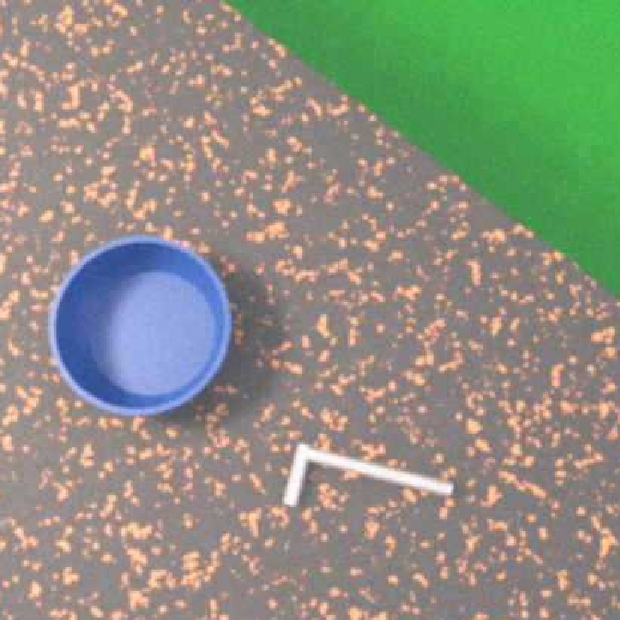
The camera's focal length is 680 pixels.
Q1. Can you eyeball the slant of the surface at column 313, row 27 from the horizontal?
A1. 90 deg

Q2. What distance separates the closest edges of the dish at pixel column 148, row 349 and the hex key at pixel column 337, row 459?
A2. 6.0 centimeters

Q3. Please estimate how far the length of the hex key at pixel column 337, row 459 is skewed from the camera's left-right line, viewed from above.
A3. 14 deg

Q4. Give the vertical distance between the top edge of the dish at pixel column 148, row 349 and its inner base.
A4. 2.6 centimeters

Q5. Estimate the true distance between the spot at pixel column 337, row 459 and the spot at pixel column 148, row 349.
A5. 12.4 centimeters

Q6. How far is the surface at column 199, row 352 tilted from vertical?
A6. 89 deg

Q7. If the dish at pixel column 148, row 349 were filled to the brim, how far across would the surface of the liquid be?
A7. 9.1 centimeters

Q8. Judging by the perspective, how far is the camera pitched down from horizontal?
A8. 78 deg

